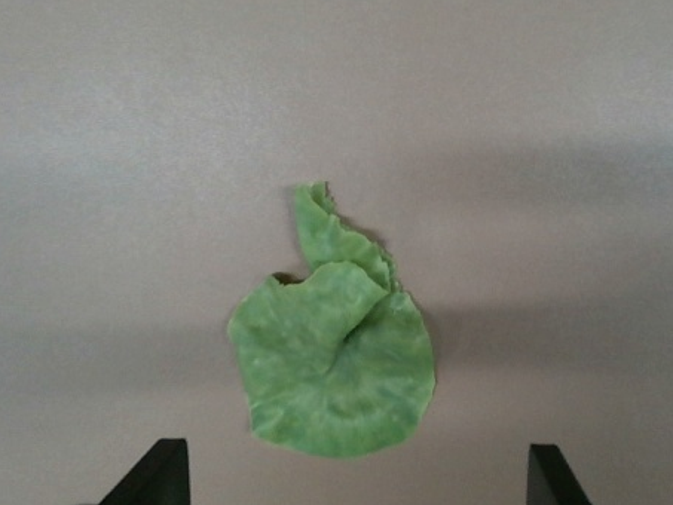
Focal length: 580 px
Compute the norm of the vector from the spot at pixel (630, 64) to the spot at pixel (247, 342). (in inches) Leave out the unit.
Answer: 9
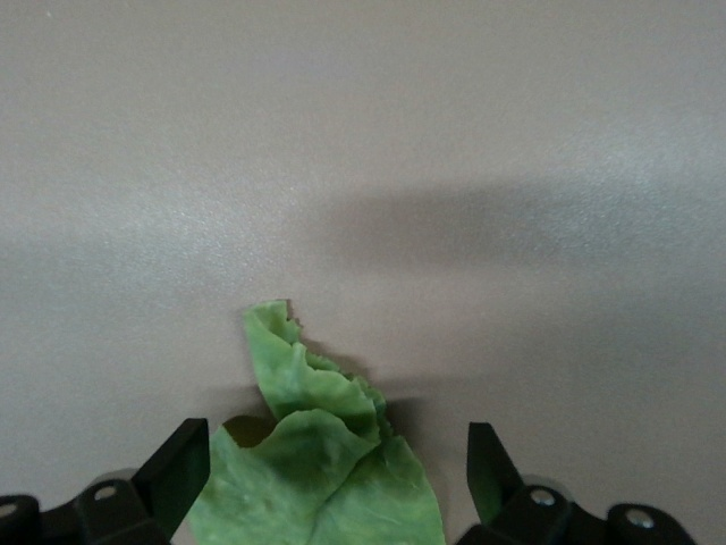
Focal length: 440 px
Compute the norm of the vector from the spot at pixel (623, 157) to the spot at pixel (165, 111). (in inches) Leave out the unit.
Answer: 7
